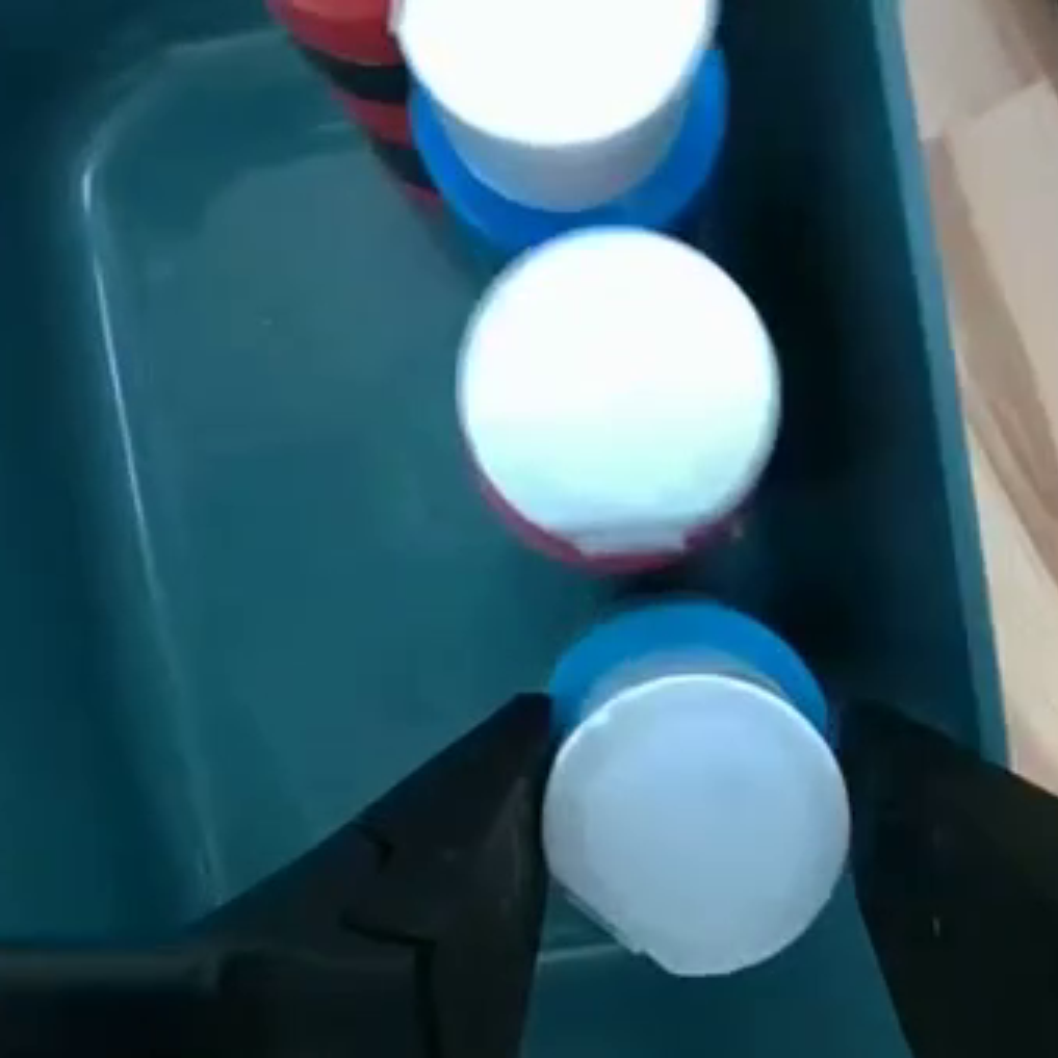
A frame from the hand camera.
**Give me the depth of the red bottle at (622, 394). Report lengths in cm. Leave out the unit.**
8.6

**Give me the depth of the white-capped blue paint bottle at (694, 794). Report lengths in cm. Leave out the unit.**
8.8

**Give me the depth of the blue rounded plastic tray at (17, 469). Report lengths in cm. Leave out the unit.**
16.7

**how wide would u say the red bottle at (622, 394) is
Report lengths in cm. Leave out the unit.**
2.8

